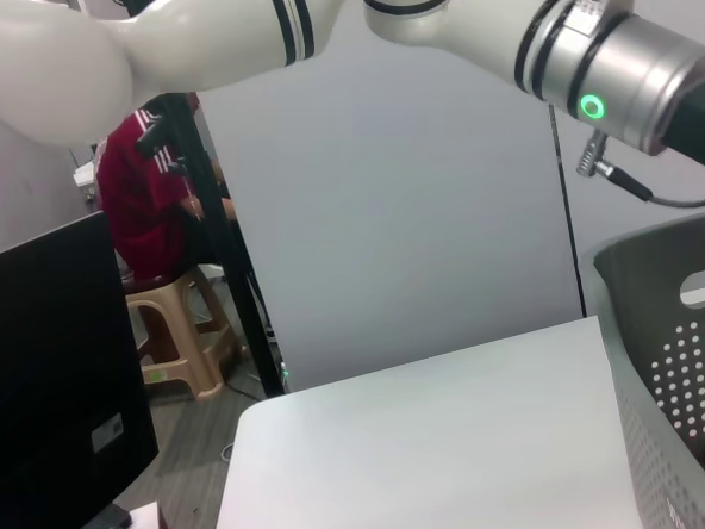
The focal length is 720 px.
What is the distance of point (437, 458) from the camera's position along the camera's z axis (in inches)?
24.47

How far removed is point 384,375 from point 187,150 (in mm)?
579

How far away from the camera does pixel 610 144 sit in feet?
2.725

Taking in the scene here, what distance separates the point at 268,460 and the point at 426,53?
458 mm

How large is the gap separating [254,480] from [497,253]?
0.402 m

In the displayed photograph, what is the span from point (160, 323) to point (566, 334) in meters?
2.027

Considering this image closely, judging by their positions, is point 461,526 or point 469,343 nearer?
point 461,526

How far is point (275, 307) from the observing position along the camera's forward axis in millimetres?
880

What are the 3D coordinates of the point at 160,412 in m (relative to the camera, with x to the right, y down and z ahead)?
(-0.648, 0.501, 2.447)

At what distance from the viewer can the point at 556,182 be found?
85.3 cm

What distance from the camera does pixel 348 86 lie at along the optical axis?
2.602ft

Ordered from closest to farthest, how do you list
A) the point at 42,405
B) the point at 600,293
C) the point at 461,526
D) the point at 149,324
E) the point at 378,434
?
the point at 600,293
the point at 461,526
the point at 378,434
the point at 42,405
the point at 149,324

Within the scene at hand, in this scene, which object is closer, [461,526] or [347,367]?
[461,526]

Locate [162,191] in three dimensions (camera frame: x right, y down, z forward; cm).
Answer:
(-58.1, -22.4, 222.8)

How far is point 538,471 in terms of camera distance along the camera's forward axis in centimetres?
57.1

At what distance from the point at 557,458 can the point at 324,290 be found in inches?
14.85

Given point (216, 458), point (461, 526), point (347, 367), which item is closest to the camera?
point (461, 526)

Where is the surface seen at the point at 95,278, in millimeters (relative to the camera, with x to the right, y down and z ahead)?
(-296, 16, 842)

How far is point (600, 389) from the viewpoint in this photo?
651 mm

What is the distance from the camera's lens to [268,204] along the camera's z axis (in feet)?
2.740

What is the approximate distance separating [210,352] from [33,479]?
5.652ft

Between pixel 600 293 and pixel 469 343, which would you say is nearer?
pixel 600 293

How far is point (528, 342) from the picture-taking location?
76.7 centimetres
